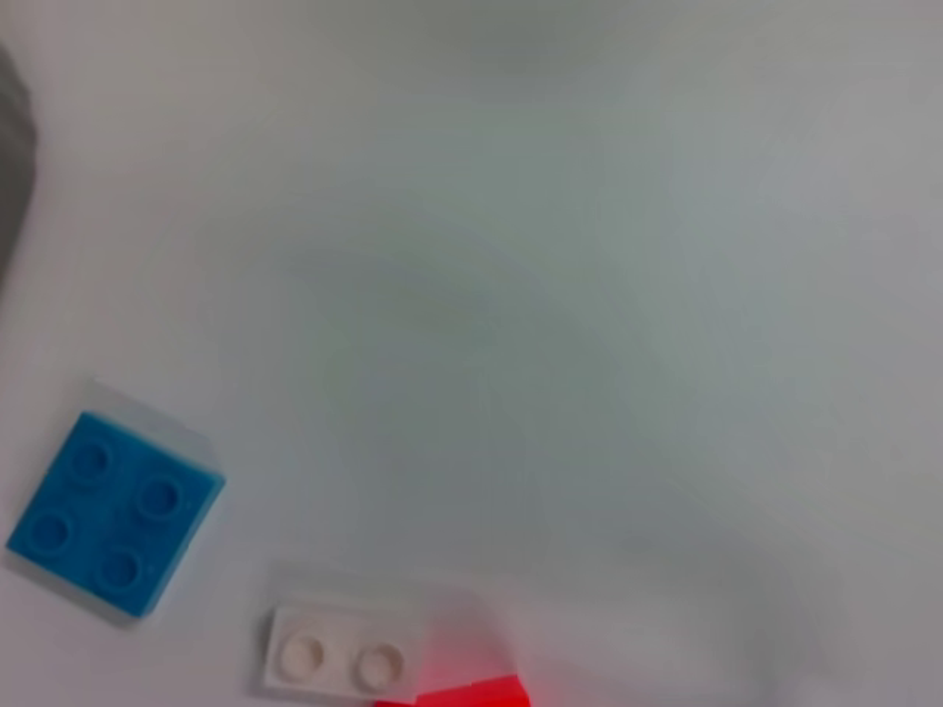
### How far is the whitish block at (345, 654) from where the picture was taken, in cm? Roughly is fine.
18 centimetres

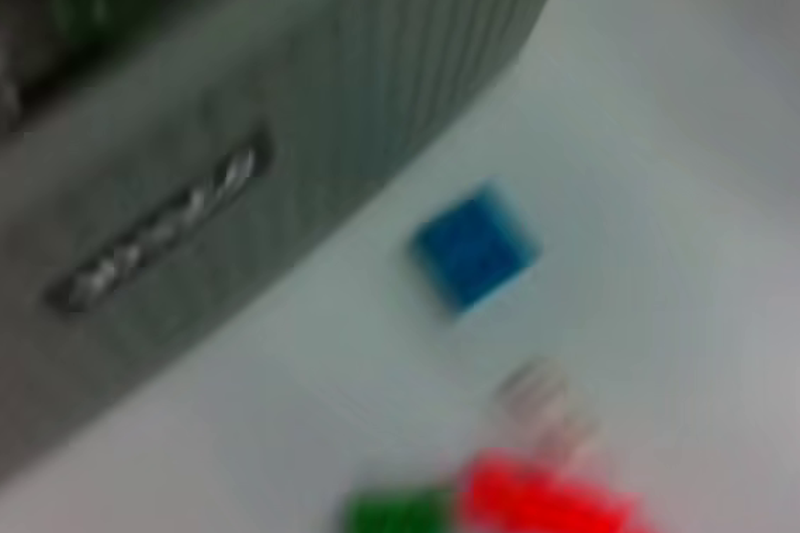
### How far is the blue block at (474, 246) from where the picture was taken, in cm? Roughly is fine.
28 centimetres

